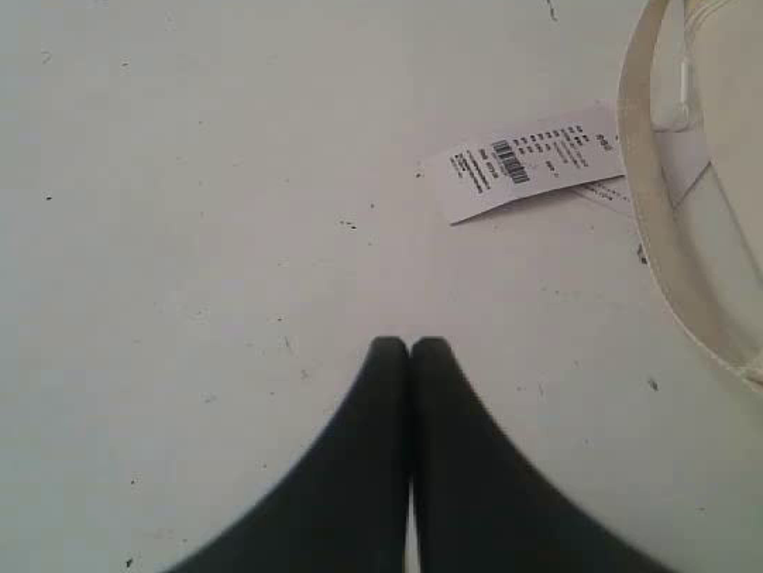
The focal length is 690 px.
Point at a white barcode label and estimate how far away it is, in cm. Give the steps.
Pixel: (566, 150)
Endpoints: (436, 189), (617, 137)
Apparent span = √((617 − 436)² + (189 − 137)²) = 188 px
Real span ≈ 10.1 cm
Depth = focal length × real span ÷ apparent span = 690 × 10.1 ÷ 188 = 37.1 cm
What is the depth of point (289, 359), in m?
0.274
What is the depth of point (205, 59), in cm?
44.1
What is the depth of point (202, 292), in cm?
30.0
